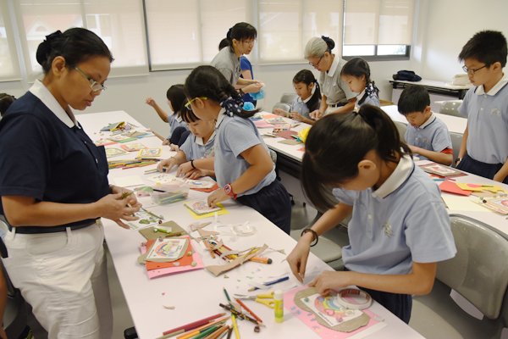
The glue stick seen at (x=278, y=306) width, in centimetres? 1.9 cm
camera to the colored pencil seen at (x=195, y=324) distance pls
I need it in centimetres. 118.9 cm
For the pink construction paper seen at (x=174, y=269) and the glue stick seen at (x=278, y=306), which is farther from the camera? the pink construction paper
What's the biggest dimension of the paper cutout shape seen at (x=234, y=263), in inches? 7.2 in
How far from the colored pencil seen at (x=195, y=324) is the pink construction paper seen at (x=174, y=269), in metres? 0.263 m
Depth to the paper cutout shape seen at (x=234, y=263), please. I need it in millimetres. 1432 mm
